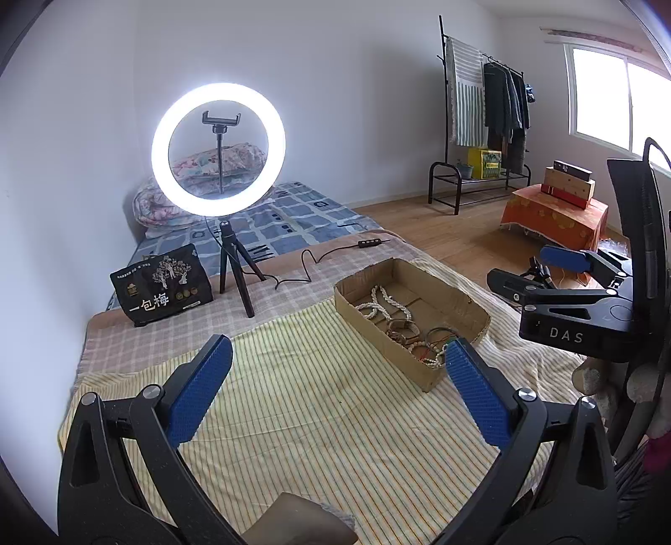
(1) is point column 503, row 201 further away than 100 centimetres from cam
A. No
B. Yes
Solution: B. Yes
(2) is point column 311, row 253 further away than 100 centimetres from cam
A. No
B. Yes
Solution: A. No
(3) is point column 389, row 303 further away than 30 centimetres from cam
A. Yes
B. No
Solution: A. Yes
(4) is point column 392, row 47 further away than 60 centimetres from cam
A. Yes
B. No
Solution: A. Yes
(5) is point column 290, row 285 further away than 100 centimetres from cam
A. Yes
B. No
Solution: B. No
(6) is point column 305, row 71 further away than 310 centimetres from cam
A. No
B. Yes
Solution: A. No
